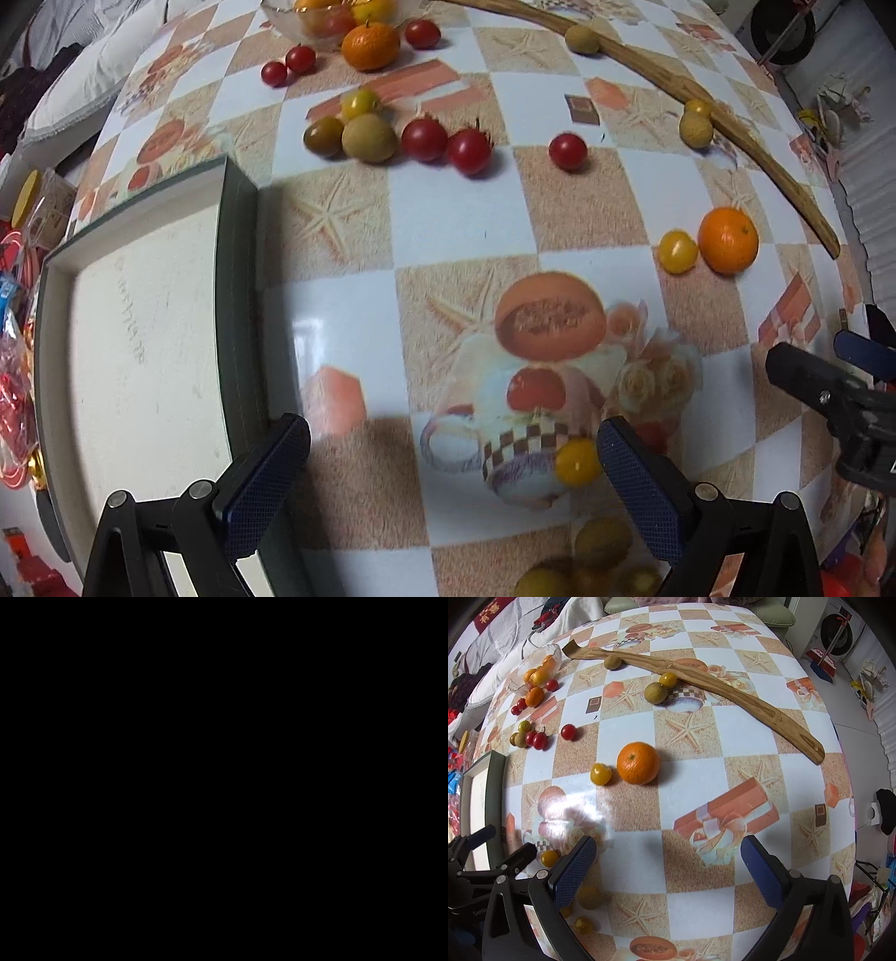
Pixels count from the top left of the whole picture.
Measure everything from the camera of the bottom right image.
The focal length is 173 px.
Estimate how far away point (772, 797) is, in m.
0.151
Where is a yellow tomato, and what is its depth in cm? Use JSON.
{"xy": [600, 773], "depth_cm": 15.4}
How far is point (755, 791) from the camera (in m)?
0.154
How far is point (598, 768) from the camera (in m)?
0.154
